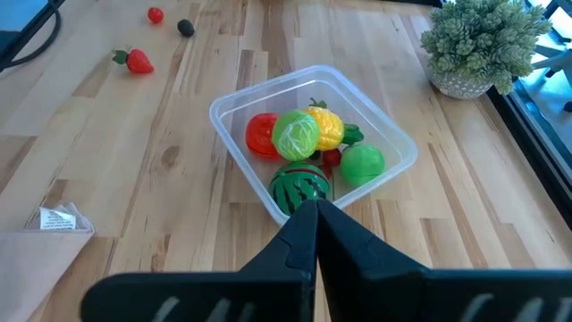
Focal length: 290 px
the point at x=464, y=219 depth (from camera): 0.351 metres
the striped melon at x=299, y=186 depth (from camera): 0.274 metres
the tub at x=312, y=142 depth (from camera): 0.297 metres
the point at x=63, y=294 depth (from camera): 0.258 metres
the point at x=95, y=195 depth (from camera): 0.318 metres
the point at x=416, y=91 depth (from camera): 0.495 metres
